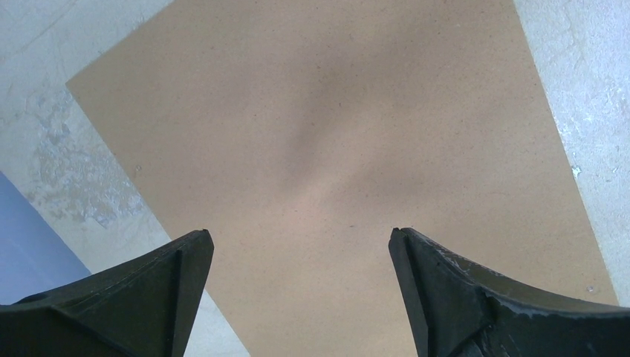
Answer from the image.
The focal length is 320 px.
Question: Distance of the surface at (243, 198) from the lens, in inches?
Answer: 10.2 in

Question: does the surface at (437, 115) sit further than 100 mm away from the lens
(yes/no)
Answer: yes

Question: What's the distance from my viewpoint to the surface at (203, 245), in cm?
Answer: 13.6 cm

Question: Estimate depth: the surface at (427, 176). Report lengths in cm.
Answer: 23.0 cm

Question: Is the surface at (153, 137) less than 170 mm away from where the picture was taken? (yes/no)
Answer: no

